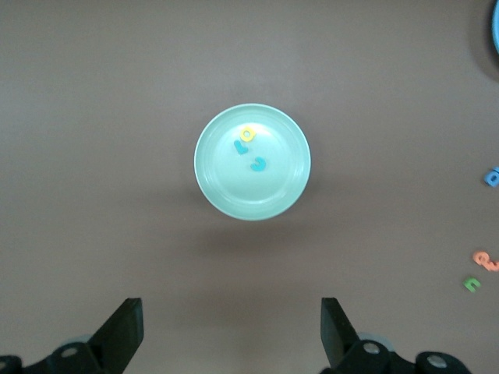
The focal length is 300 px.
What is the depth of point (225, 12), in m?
0.488
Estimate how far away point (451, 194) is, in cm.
55.2
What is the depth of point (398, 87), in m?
0.515
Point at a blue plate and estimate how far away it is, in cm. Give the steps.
Position in the image: (252, 155)
Endpoints: (194, 162), (310, 162)
Size in the image = 310 − 194 = 116 px
True size ≈ 19.7 cm
Distance = focal length × true size / size in the image = 300 × 19.7 / 116 = 50.9 cm
